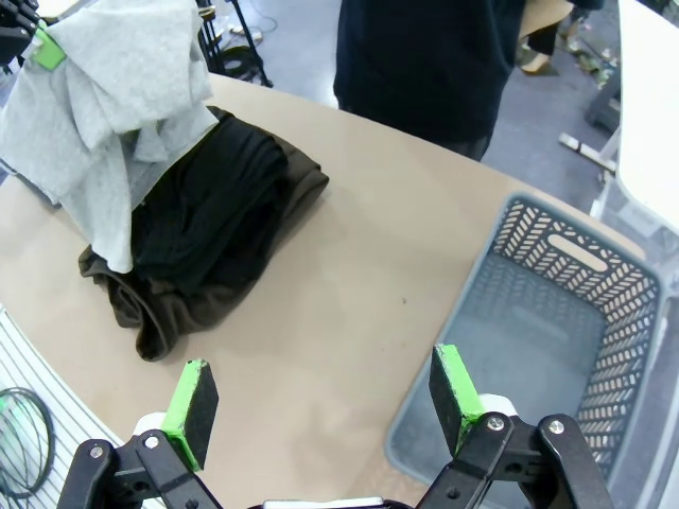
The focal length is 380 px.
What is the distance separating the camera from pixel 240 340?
459 millimetres

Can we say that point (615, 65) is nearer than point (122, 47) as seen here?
No

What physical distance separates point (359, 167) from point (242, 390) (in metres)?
0.350

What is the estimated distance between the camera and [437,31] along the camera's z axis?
47.7 cm

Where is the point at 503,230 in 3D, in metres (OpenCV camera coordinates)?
(0.199, -0.039, 0.439)

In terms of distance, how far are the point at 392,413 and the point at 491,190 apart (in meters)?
0.342

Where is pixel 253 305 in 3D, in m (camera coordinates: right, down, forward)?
(-0.108, 0.054, 0.477)

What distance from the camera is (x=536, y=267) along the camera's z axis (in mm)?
460

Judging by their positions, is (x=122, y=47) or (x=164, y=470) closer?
(x=164, y=470)

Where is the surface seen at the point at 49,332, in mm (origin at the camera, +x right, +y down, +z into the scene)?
(-448, 108, 473)

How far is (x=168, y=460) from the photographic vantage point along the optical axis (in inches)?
3.19

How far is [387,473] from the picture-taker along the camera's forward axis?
38.6 cm

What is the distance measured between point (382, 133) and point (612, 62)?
269.9cm

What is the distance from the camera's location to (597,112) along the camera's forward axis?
5.570 ft

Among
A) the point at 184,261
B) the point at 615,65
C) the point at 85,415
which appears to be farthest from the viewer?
the point at 615,65

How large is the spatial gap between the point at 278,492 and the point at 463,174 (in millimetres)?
493

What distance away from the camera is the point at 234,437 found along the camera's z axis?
41.1 cm

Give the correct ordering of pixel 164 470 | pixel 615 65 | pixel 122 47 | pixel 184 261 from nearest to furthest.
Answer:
pixel 164 470 < pixel 122 47 < pixel 184 261 < pixel 615 65

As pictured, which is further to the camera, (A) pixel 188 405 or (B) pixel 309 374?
(B) pixel 309 374

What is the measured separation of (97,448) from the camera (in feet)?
0.265

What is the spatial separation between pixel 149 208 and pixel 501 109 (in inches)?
75.58

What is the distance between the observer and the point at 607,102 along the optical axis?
1.633m

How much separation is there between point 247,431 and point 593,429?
1.293 feet
